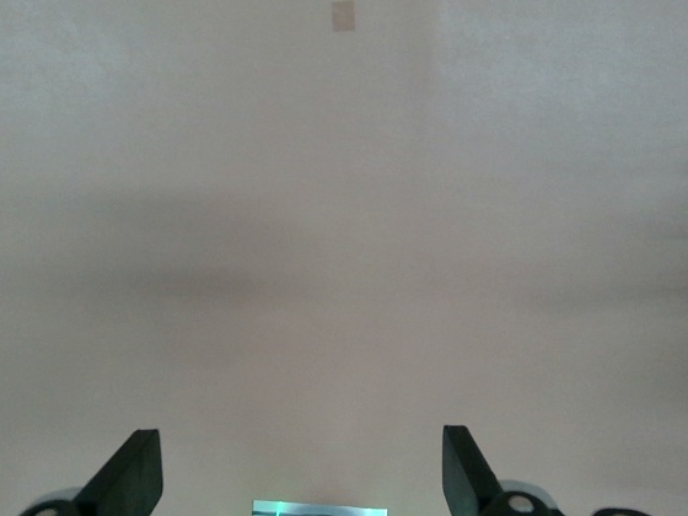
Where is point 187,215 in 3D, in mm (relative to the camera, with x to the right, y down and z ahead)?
(-188, -51, 565)

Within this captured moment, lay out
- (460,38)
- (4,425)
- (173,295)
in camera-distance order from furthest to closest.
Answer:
(4,425)
(173,295)
(460,38)

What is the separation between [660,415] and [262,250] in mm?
564

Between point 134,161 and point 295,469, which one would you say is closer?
point 134,161

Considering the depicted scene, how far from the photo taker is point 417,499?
676 millimetres

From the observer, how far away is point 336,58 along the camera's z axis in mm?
515

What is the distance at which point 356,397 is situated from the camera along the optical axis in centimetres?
63.1

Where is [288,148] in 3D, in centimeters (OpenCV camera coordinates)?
(-6.4, -12.5, 54.2)

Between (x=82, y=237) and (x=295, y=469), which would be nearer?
(x=82, y=237)

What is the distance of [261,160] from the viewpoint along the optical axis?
546 millimetres

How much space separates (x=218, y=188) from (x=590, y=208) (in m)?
0.43

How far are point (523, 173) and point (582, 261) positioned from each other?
132 millimetres

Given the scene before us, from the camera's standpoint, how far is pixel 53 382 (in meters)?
0.63

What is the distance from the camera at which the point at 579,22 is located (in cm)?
50.3

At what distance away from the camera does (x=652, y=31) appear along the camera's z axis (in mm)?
504

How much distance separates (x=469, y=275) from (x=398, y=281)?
87 mm

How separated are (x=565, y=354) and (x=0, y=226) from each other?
28.48 inches

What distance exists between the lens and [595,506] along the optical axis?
2.215 ft

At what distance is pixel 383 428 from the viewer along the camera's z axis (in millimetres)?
643

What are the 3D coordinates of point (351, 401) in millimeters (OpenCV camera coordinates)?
(10, 190, 633)

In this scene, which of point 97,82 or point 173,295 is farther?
point 173,295

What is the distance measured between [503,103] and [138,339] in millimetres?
529

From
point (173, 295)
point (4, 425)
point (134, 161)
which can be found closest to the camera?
point (134, 161)
